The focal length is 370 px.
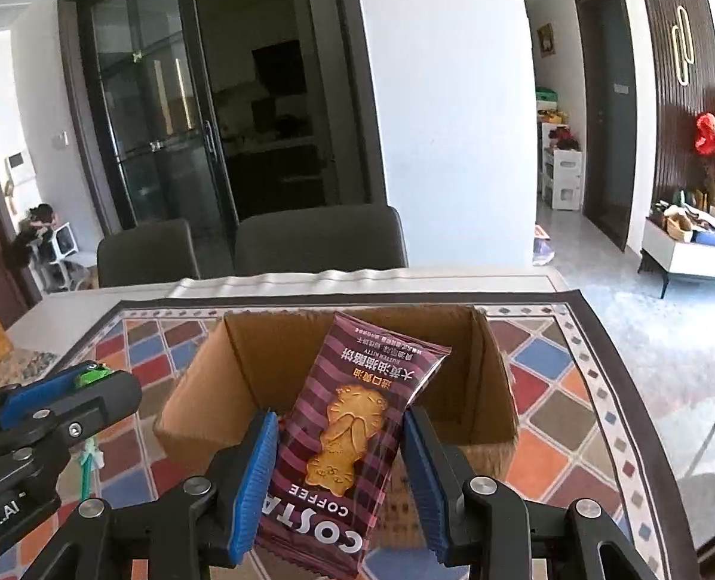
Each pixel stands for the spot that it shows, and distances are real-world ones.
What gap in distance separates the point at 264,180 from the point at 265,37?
1.481 m

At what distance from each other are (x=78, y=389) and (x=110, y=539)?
7.3 centimetres

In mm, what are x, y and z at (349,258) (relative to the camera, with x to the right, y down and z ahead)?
(-17, -65, 755)

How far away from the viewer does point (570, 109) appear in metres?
2.881

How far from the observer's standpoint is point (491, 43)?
1050mm

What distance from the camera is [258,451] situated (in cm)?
8.6

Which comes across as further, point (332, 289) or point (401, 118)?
point (401, 118)

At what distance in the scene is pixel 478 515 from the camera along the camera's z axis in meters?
0.066

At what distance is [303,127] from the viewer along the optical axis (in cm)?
330.5

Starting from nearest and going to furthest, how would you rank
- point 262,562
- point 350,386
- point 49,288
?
point 350,386
point 262,562
point 49,288

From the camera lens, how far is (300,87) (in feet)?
10.360

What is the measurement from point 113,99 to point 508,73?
1.861 metres

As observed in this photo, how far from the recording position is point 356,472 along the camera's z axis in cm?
10.0

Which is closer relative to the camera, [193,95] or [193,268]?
[193,268]

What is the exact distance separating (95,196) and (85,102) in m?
0.553

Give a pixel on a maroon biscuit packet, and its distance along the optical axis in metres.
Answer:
(346,443), 0.106 metres

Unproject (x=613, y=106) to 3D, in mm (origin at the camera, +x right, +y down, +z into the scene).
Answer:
(2177, -1598, 2282)

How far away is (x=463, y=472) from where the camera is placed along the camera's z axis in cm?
7.9
